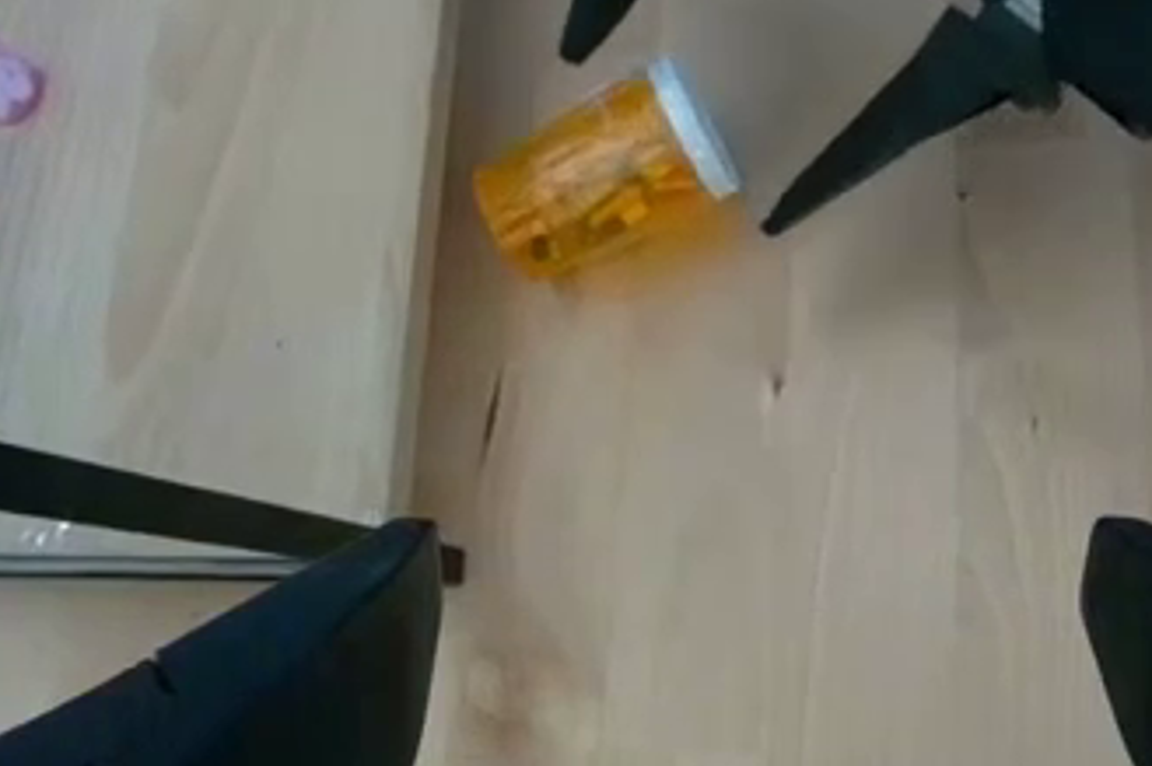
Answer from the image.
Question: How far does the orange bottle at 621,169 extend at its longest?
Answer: 2.7 inches.

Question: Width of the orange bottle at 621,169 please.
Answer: 1.6 inches.

